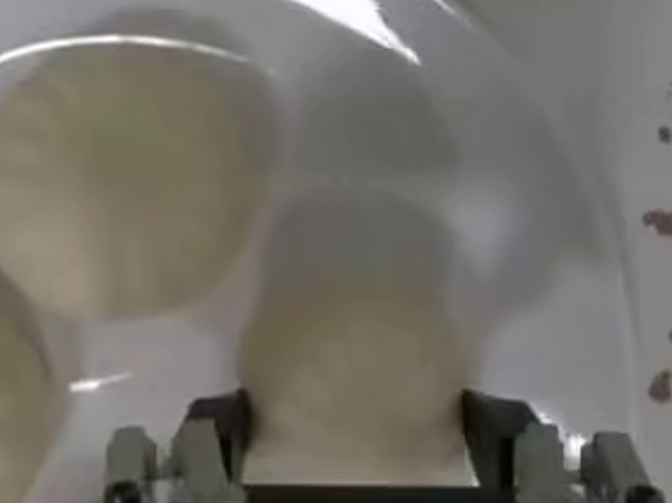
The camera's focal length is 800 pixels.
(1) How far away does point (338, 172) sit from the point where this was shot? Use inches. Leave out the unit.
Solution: 9.8
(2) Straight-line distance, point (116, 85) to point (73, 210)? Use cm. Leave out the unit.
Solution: 3.8
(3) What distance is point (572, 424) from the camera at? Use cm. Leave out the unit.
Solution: 25.9
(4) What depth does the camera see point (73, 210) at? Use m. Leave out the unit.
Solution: 0.216
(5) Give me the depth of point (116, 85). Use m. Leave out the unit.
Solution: 0.223
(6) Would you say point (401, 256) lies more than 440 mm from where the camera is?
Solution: No
